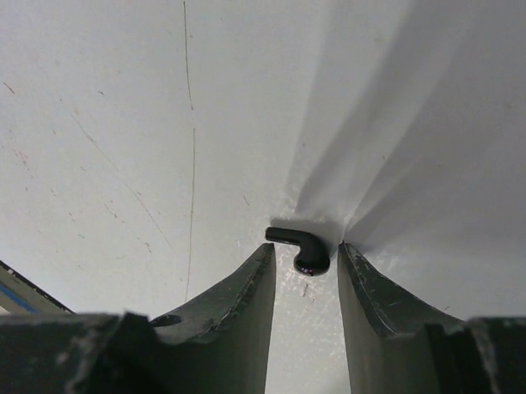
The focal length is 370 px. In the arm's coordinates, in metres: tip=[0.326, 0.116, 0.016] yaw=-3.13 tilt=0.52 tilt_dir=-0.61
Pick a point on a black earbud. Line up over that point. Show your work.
Black earbud: pixel (314, 257)
Spot straight below the gripper: (310, 245)
Error right in the image ≈ 0.002 m
Error up in the image ≈ -0.005 m
Image right, in the arm's axes = (cos(yaw), sin(yaw)) = (cos(-3.13), sin(-3.13)) = (-1.000, -0.012)
Image up, in the arm's axes = (-sin(yaw), cos(yaw)) = (0.012, -1.000)
Move = error right × image right + error up × image up = 0.002 × (-1.000, -0.012) + (-0.005) × (0.012, -1.000) = (-0.002, 0.005) m
Goal = tip + move = (0.326, 0.116) + (-0.002, 0.005) = (0.324, 0.121) m
Length of the move = √((-0.002)² + 0.005²) = 0.005 m
Lined up to begin with (within 0.02 m)? 0.005 < 0.02, so yes
